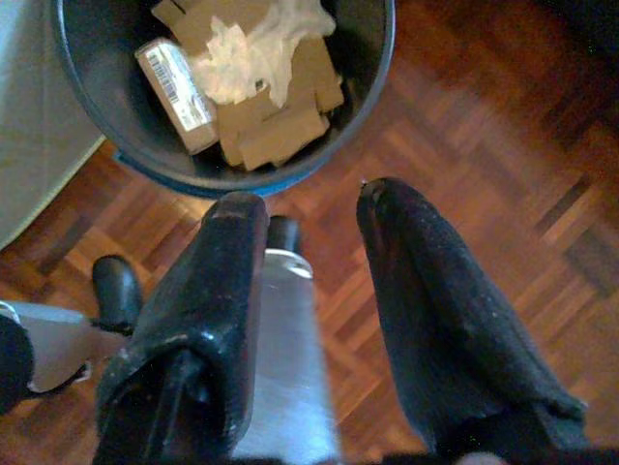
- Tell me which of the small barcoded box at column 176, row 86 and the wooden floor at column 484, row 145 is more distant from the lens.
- the wooden floor
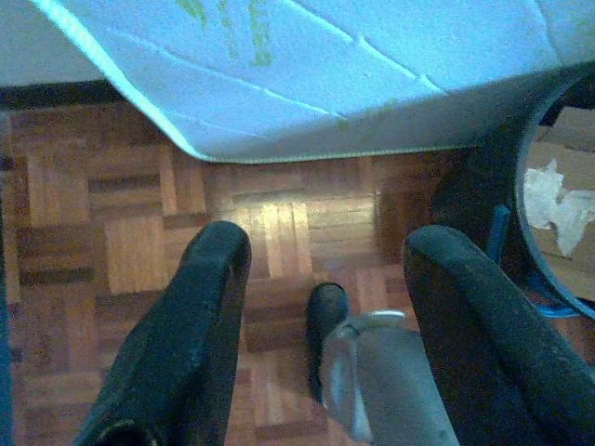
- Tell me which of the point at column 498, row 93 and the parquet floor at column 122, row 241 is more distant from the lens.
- the parquet floor at column 122, row 241
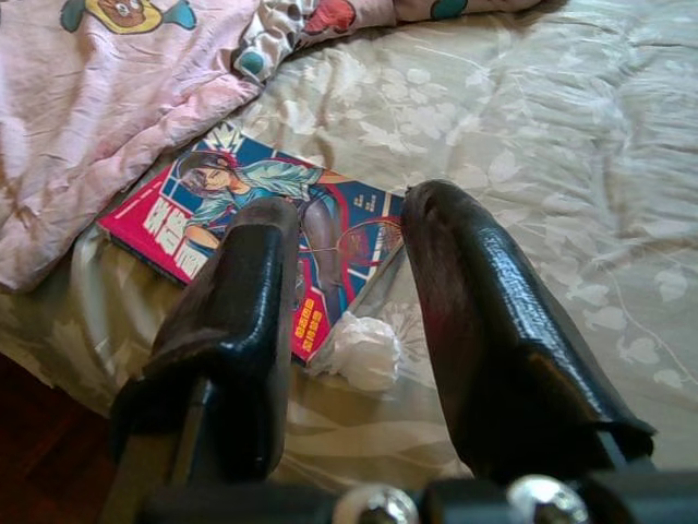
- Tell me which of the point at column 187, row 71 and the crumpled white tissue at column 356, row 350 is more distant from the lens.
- the point at column 187, row 71
